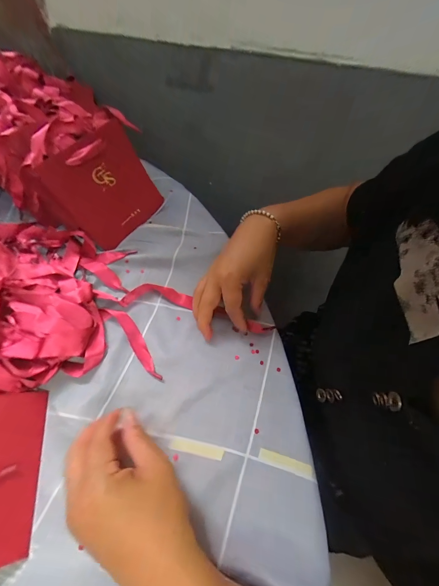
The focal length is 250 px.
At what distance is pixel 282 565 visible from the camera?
210mm

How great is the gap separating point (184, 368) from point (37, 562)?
20.3 centimetres

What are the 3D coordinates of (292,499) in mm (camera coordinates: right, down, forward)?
(71, 199, 236)

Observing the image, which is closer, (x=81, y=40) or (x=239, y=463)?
(x=239, y=463)

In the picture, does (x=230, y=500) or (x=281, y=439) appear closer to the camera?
(x=230, y=500)

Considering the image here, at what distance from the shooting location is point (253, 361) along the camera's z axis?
31.0cm

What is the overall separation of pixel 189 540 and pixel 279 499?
10.0cm

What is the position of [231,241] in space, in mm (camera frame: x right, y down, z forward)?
(16, -66, 316)

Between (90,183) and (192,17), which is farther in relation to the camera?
(192,17)

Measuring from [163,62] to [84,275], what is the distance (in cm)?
38.0

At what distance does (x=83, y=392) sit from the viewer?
283mm

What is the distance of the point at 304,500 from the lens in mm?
238

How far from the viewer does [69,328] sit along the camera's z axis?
29.6 cm

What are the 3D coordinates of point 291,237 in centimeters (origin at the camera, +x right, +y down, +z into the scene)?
(10.7, -8.2, 36.3)

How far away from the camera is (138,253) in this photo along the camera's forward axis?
379 millimetres

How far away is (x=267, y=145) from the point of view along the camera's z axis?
51.5 cm

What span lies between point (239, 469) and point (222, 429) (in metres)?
0.040

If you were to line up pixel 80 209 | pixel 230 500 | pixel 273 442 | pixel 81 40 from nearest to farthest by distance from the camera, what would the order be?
pixel 230 500 < pixel 273 442 < pixel 80 209 < pixel 81 40

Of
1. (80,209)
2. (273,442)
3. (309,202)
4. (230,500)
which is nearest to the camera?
(230,500)

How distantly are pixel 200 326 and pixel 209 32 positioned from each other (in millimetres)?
472

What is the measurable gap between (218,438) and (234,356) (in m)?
0.092

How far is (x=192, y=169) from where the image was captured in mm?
592

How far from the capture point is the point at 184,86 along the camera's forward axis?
431 millimetres
